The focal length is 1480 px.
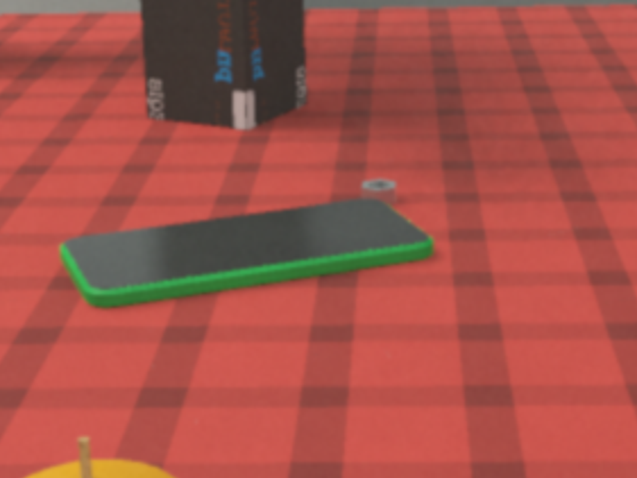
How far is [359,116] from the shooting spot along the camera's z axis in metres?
0.88

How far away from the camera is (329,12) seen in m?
1.21

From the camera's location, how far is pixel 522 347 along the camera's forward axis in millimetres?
550

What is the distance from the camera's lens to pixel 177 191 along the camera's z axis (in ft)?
2.46

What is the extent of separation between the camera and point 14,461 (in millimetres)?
478

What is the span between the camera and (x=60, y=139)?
85.0 centimetres
